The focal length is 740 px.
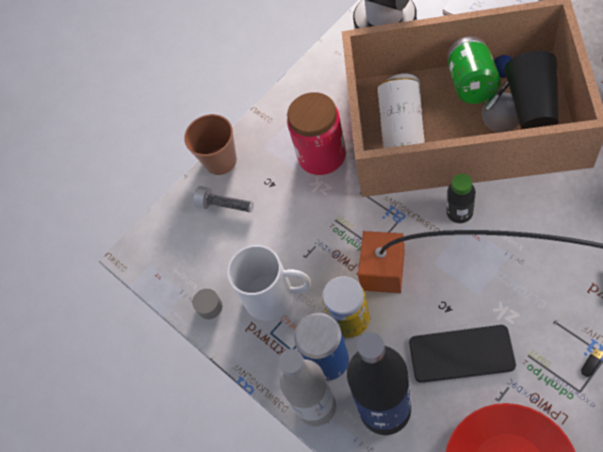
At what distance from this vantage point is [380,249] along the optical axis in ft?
3.688

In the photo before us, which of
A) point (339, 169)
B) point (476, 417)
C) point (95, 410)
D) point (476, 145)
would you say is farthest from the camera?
point (95, 410)

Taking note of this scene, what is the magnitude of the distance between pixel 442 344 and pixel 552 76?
0.449 meters

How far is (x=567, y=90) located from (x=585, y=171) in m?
0.149

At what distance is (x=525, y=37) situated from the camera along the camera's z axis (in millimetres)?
1286

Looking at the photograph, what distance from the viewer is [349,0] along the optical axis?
106.55 inches

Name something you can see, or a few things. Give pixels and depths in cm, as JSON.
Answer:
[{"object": "plug", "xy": [592, 363], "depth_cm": 105.9}, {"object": "bottle", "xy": [380, 385], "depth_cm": 88.2}, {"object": "ball", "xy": [501, 115], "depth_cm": 121.1}, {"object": "jar", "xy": [347, 305], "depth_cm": 105.5}]

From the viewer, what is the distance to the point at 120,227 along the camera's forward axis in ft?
7.921

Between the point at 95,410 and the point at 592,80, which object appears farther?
the point at 95,410

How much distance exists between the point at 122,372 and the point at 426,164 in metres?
1.353

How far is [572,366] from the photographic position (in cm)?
107.2

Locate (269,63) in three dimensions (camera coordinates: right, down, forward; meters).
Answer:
(-0.112, -0.576, 2.629)

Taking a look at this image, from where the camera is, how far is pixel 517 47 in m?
1.309

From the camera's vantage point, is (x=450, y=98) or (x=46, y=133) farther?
(x=46, y=133)

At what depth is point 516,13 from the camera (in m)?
1.234

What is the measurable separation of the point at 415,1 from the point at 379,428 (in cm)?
82.4

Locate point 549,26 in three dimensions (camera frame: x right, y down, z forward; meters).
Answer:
(0.424, -0.340, 1.267)

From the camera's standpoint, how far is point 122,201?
2458 mm
